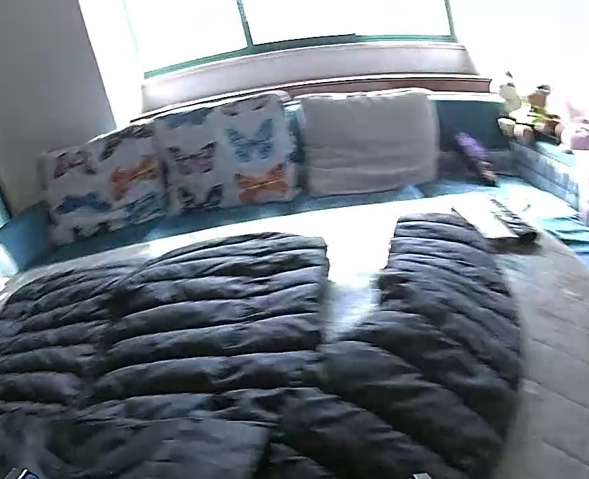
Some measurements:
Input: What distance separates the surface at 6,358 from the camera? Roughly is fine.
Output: About 1ft.
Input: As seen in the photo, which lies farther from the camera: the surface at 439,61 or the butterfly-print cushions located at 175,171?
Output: The surface at 439,61.
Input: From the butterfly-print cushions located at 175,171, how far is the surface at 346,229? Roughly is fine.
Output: About 5ft.
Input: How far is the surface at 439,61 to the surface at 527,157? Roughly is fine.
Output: About 4ft.
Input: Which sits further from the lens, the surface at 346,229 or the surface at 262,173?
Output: The surface at 262,173.
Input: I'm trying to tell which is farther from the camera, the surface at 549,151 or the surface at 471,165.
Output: The surface at 471,165.
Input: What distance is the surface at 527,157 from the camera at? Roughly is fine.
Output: About 6ft.
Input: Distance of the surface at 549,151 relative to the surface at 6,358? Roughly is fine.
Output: About 7ft.
